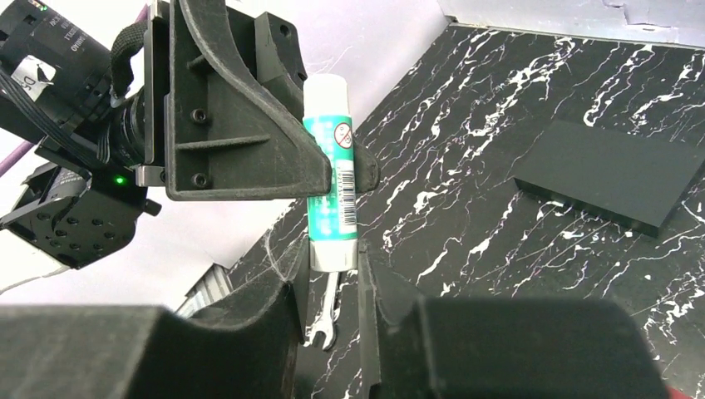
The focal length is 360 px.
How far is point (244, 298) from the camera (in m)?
0.083
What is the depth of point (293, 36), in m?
0.203
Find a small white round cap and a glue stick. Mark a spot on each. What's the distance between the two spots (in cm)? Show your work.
Small white round cap: at (327, 85), depth: about 13.8 cm
Glue stick: at (327, 111), depth: about 13.6 cm
Difference across the image: about 1.1 cm
Depth difference = 13.8 - 13.6 = 0.2 cm
Distance = sqrt(difference across the image^2 + depth difference^2) = sqrt(1.1^2 + 0.2^2) = 1.1 cm
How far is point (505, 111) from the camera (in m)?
0.556
